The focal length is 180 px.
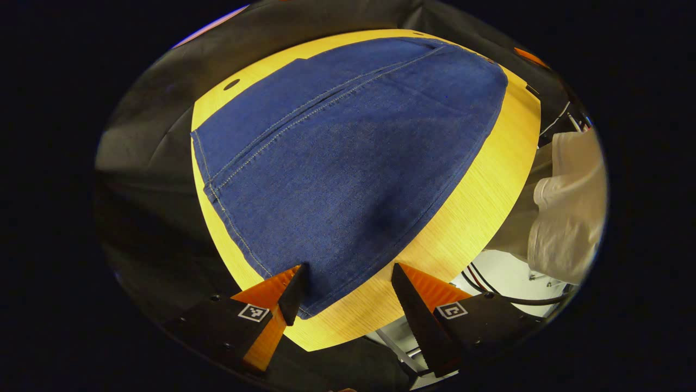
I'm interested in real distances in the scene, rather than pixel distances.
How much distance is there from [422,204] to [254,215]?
15.9 cm

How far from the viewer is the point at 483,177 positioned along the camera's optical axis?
0.461 feet

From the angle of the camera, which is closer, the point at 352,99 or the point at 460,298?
the point at 460,298

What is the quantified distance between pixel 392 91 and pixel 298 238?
217mm

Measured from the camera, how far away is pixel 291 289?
0.10m

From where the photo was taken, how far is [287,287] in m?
0.10

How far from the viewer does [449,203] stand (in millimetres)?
141

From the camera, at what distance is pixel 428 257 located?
13.4 centimetres

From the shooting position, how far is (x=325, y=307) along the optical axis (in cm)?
12.9

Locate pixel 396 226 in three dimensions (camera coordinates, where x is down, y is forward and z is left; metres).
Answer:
(0.024, 0.138, -0.040)

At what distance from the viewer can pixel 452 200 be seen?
0.14 m

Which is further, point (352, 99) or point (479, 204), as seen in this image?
point (352, 99)

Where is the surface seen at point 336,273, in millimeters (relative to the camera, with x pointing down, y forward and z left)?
(69, 135, 10)

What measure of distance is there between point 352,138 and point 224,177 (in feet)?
0.53

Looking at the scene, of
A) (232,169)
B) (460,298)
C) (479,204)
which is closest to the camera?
(460,298)

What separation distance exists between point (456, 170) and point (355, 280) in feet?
0.48

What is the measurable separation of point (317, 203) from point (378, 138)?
0.301 feet

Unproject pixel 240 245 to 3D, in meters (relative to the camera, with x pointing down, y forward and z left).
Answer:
(0.054, 0.153, 0.115)

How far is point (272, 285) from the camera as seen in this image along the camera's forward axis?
0.10m

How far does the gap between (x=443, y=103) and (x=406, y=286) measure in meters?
0.23

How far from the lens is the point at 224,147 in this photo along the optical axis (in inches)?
7.34

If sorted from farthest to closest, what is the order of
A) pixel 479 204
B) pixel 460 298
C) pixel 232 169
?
1. pixel 232 169
2. pixel 479 204
3. pixel 460 298
